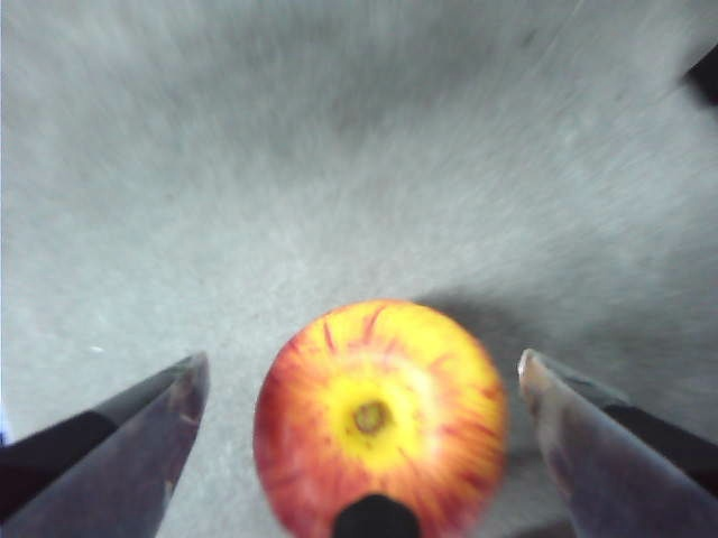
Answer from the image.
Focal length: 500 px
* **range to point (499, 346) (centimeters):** 18.4
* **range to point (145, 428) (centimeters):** 9.9
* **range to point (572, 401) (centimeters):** 10.8
